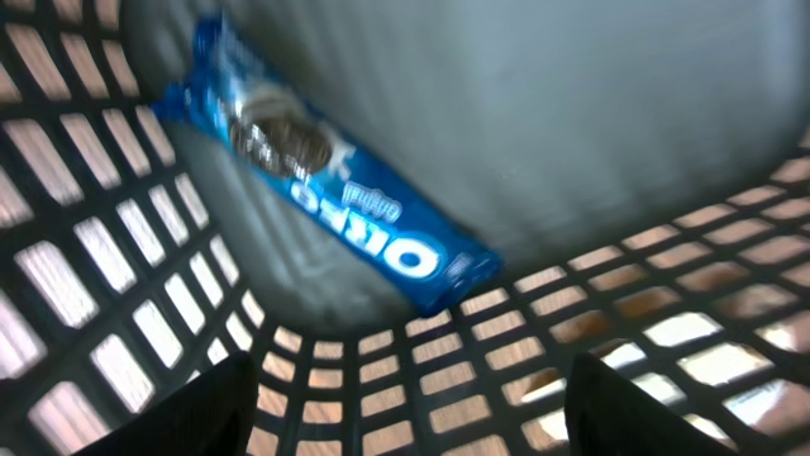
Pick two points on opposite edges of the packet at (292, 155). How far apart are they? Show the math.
Real size ≈ 18.9 cm
Edge pixels: (192, 68), (460, 301)
Apparent size = √((460 − 192)² + (301 − 68)²) = 355 px
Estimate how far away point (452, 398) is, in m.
0.199
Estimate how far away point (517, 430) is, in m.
0.175
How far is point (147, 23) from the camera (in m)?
0.199
